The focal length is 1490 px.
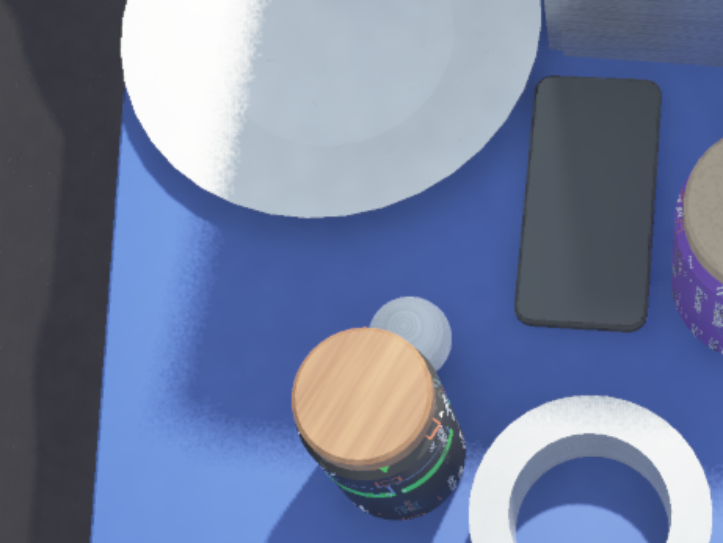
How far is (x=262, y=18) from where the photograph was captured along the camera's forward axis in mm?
858

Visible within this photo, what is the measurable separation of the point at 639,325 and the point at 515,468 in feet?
0.363

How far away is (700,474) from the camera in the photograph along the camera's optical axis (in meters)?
0.682

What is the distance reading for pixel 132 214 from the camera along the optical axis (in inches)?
32.79

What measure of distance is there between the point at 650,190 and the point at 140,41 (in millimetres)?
296

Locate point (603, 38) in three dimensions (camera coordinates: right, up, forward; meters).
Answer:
(0.130, 0.125, 0.796)

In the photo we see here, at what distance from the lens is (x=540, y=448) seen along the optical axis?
69.9 cm

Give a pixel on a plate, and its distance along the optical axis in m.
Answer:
(328, 52), 0.843 m

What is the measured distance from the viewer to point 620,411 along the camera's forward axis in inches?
27.50

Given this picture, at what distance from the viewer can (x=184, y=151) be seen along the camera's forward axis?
81.9cm

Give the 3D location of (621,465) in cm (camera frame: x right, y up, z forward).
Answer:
(13.0, -9.7, 73.8)

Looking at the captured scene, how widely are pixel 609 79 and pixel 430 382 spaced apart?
0.795 ft

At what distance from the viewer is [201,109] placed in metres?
0.837

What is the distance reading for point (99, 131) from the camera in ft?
4.646
